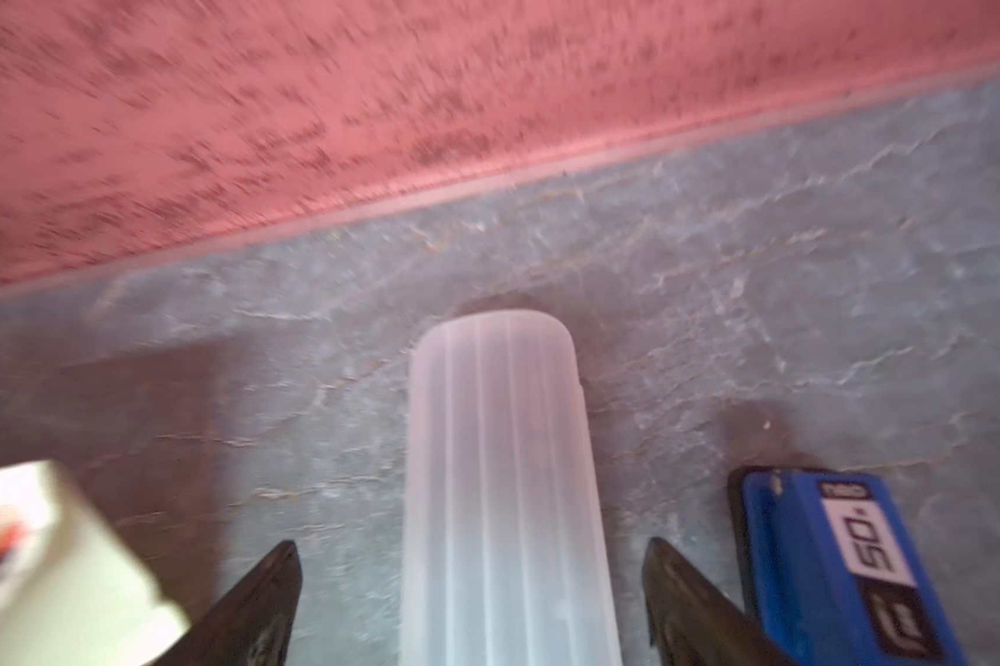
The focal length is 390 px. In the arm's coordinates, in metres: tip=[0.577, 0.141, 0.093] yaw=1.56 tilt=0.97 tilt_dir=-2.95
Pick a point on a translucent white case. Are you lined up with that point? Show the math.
Translucent white case: at (494, 486)
Going straight down, the gripper lands at: (508, 566)
Error right in the picture ≈ -0.004 m
Error up in the picture ≈ 0.026 m
Picture right, in the arm's axes = (cos(yaw), sin(yaw)) = (cos(1.56), sin(1.56)) = (0.011, 1.000)
Picture up, in the arm's axes = (-sin(yaw), cos(yaw)) = (-1.000, 0.011)
Move = error right × picture right + error up × picture up = -0.004 × (0.011, 1.000) + 0.026 × (-1.000, 0.011) = (-0.026, -0.004) m
Goal = tip + move = (0.577, 0.141) + (-0.026, -0.004) = (0.551, 0.137) m
Distance to move = √((-0.026)² + (-0.004)²) = 0.026 m
Lined up (within 0.02 m)? 0.026 ≥ 0.02, so no
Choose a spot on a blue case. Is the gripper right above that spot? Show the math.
Blue case: at (847, 578)
Going straight down, the gripper lands at: (508, 566)
Error right in the picture ≈ 0.094 m
Error up in the picture ≈ -0.001 m
Picture right, in the arm's axes = (cos(yaw), sin(yaw)) = (cos(1.56), sin(1.56)) = (0.011, 1.000)
Picture up, in the arm's axes = (-sin(yaw), cos(yaw)) = (-1.000, 0.011)
Move = error right × picture right + error up × picture up = 0.094 × (0.011, 1.000) + (-0.001) × (-1.000, 0.011) = (0.002, 0.094) m
Goal = tip + move = (0.577, 0.141) + (0.002, 0.094) = (0.579, 0.235) m
Distance to move = √(0.002² + 0.094²) = 0.094 m
Lined up (within 0.02 m)? 0.094 ≥ 0.02, so no
